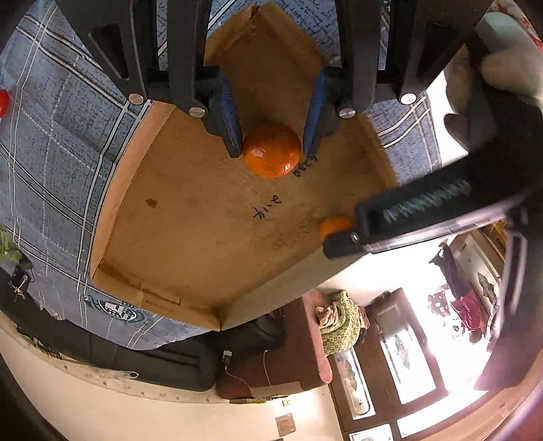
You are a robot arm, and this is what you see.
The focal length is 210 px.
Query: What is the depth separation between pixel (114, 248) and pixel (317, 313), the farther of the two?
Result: About 131.6 cm
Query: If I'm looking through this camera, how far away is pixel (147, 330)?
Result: About 34.1 cm
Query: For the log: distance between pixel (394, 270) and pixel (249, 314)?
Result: About 243.2 cm
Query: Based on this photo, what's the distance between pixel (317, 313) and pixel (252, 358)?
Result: About 62.9 cm
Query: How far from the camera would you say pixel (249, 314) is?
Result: About 25.3 cm
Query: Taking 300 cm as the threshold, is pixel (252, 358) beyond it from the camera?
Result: No
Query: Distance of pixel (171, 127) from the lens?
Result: About 12.5 cm
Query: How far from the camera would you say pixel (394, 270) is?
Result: About 210.1 cm
